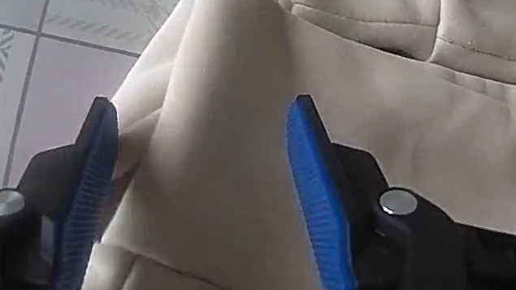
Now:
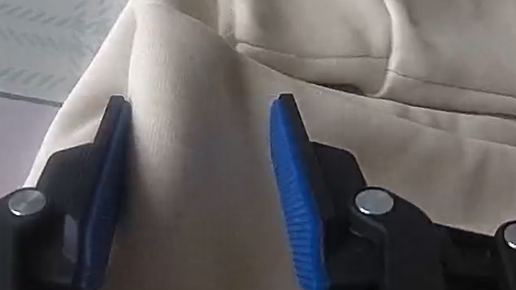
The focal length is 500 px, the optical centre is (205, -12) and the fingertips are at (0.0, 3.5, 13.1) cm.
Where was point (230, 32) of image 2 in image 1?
out of view
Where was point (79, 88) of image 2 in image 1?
[153, 39]
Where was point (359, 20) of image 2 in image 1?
out of view
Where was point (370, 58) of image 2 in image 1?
[419, 25]
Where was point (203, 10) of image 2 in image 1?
out of view
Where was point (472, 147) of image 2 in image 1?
out of view
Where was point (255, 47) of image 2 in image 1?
[310, 8]
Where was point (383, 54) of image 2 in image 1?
[431, 22]
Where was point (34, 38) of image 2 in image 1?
[117, 1]
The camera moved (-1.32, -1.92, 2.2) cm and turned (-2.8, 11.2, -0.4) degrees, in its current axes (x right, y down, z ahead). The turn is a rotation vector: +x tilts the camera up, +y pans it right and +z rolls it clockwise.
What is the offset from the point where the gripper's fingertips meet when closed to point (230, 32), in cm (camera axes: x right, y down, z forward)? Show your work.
In image 1: out of view, so can't triangulate
Depth by eye: about 14.8 cm
Right of the camera = (x - centre x) * depth / focal length = (230 - 205) * 14.8 / 500 = 0.7 cm
Down from the camera = (y - centre y) * depth / focal length = (32 - (-12)) * 14.8 / 500 = 1.3 cm
From the fingertips = (right, down, depth) - fingertips = (0.7, 1.3, 14.8) - (0.0, 3.5, 13.1) = (0.7, -2.2, 1.7) cm
Is that point where the fingertips would close? no
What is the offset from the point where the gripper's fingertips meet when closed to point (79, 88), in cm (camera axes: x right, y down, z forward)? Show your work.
In image 1: (153, 39)
Lens distortion: small
Corrected for the turn = (153, 39) rotated by (2.8, -11.2, 0.4) degrees = (51, 15)
Shift in y = 15 - 88 = -73 px
Pixels from centre = 15 - (-12) = 27 px
Depth = (focal length * move down - pixels from centre * move ahead) / shift = (500 * (-1.92) - 27 * 2.2) / (-73) = (-960 - 59.4) / (-73) = -1019.4 / (-73) = 14.0 cm
Right of the camera: about -3.7 cm
Down from the camera: about 2.9 cm
From the fingertips = (right, down, depth) - fingertips = (-3.7, 2.9, 14.0) - (0.0, 3.5, 13.1) = (-3.7, -0.6, 0.9) cm
Is that point where the fingertips would close? maybe
